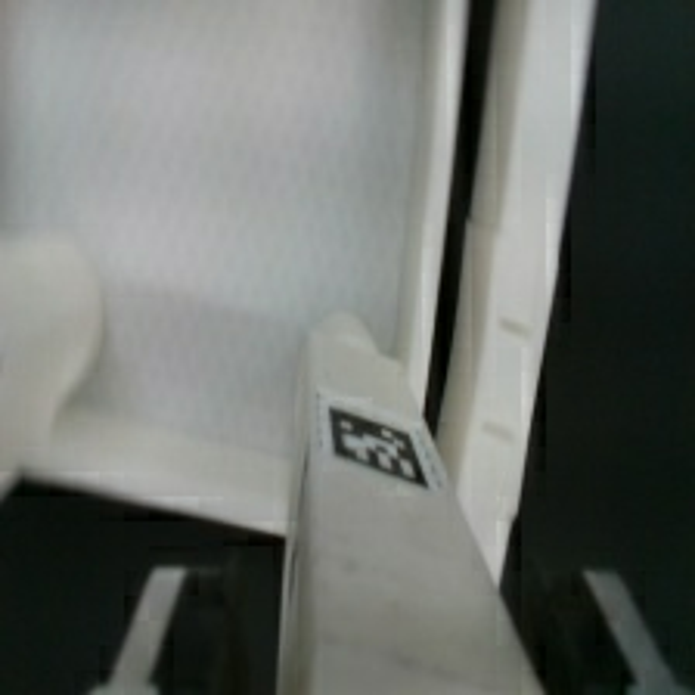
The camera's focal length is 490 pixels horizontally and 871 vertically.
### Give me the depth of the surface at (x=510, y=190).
~15.7 centimetres

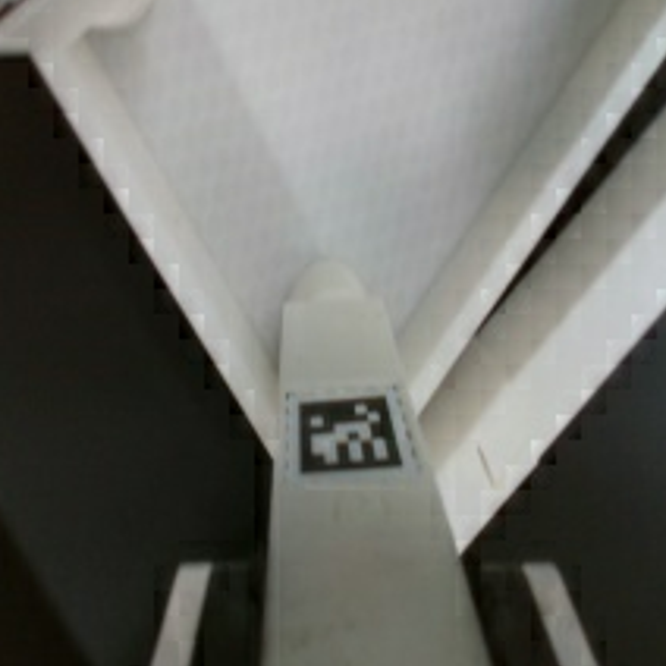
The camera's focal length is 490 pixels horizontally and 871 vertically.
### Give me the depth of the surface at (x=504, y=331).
~18.4 centimetres

